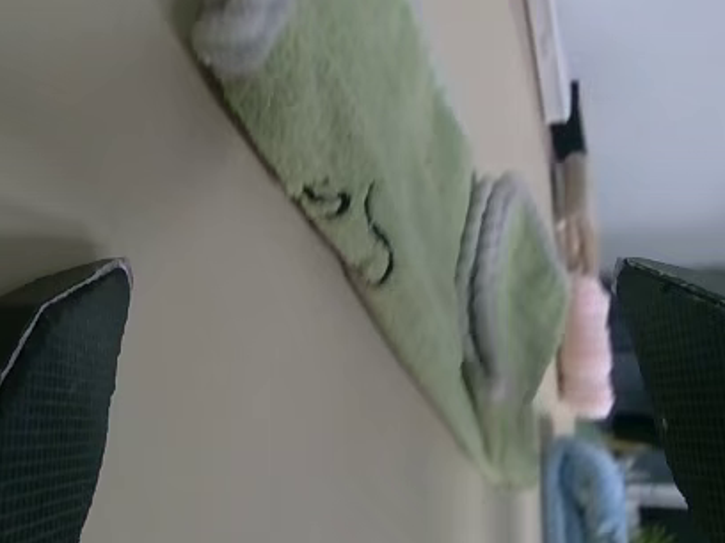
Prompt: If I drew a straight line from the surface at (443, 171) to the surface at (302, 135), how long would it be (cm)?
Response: 12.4 cm

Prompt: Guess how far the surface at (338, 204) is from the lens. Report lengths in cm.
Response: 15.9 cm

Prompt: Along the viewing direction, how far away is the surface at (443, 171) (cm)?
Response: 25.4 cm

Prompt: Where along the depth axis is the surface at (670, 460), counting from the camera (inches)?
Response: 3.6 in

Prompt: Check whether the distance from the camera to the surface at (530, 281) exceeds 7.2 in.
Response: yes

